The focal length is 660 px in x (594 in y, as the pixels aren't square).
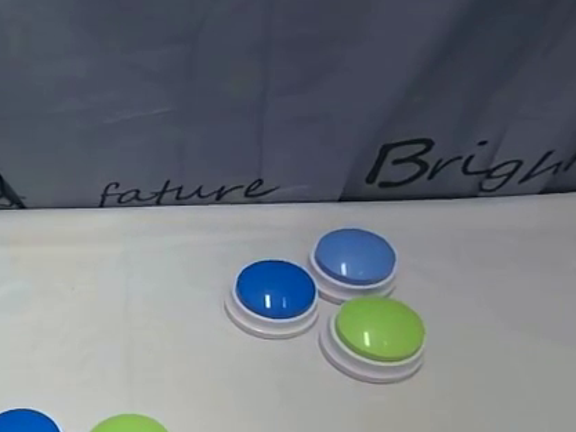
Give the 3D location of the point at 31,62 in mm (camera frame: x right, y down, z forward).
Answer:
(-211, -147, 537)

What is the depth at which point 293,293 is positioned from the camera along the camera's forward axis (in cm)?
63.6

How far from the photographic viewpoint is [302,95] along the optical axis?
2.185 ft

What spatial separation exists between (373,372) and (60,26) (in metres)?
0.415

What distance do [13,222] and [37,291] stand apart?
118 mm

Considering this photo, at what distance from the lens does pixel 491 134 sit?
0.757 m

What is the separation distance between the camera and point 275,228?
73.5 cm

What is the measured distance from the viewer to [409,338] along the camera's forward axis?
2.034ft

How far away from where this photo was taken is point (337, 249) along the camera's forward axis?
0.686 m

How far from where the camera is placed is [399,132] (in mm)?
732

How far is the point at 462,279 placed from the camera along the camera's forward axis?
70.9 cm

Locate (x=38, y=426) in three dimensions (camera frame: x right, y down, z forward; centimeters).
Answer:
(-19.2, 18.7, 48.3)

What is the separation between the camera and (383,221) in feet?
2.506

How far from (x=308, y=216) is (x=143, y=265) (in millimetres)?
196

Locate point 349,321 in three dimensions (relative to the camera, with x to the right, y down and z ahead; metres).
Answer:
(0.053, 0.106, 0.622)
